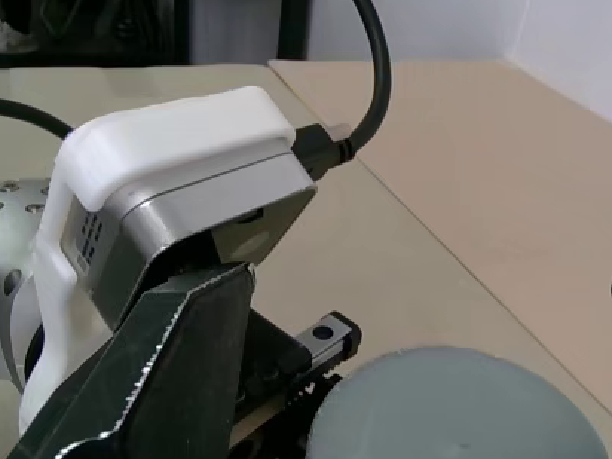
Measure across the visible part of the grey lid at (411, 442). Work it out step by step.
Physical size ~ 4.8 cm
Opposite edges: (309, 442), (600, 442)
Size in the image = 600 - 309 = 291 px
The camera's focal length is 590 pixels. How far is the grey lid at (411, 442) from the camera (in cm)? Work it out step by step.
Distance = focal length * physical size / size in the image = 590 * 4.8 / 291 = 9.7 cm
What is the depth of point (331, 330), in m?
0.17
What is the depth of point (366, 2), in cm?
17.5
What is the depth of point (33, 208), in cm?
18.4
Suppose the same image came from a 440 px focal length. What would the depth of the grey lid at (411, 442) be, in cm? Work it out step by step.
Distance = focal length * physical size / size in the image = 440 * 4.8 / 291 = 7.3 cm
